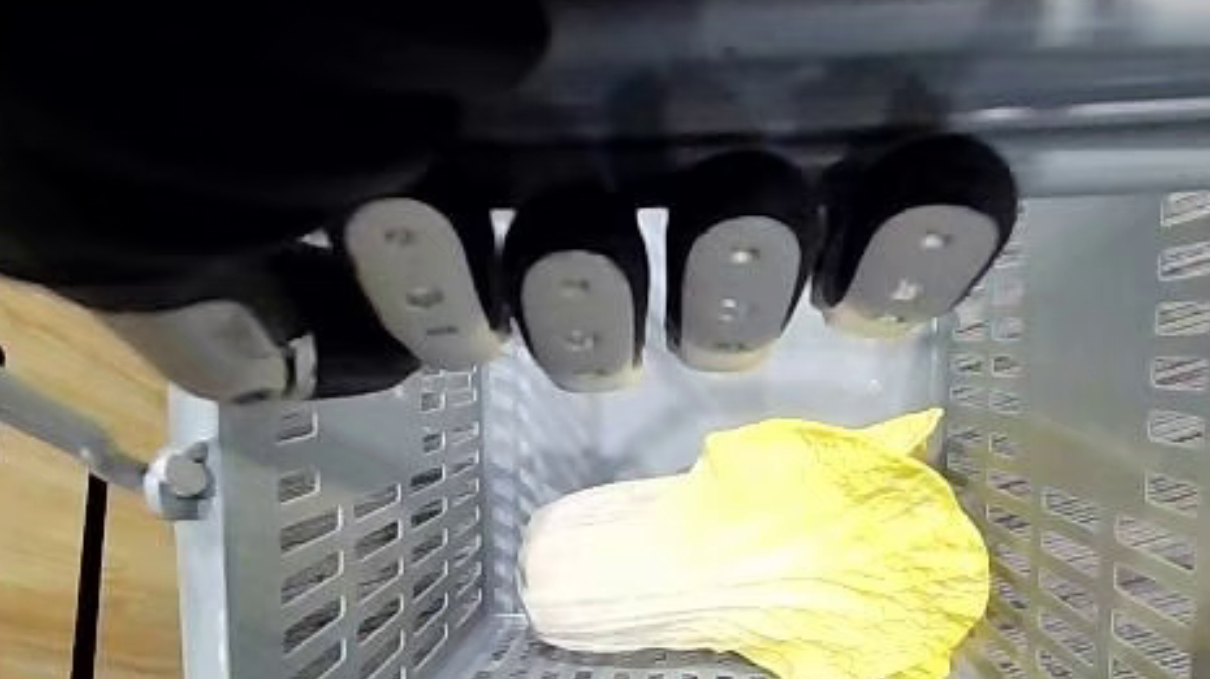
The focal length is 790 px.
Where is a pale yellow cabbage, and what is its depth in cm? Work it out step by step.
Location: (763, 552)
Edge pixels: (745, 424), (760, 668)
Apparent size = sqrt((760 - 745)^2 + (668 - 424)^2) = 244 px
Physical size: about 10.2 cm
Depth = focal length * physical size / apparent size = 790 * 10.2 / 244 = 33.0 cm
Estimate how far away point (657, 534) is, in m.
0.35
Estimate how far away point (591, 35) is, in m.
0.07
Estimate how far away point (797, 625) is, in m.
0.32
